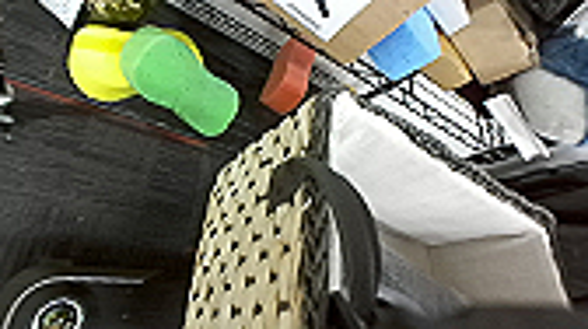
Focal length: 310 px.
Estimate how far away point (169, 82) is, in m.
0.53
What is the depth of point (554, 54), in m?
0.52
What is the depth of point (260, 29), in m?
0.94
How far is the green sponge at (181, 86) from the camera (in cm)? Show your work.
Real size ≈ 22.8 cm
Edges: (131, 39), (226, 127)
Apparent size = √((226 − 131)² + (127 − 39)²) = 129 px
Depth = focal length × real size / apparent size = 310 × 22.8 / 129 = 54.8 cm
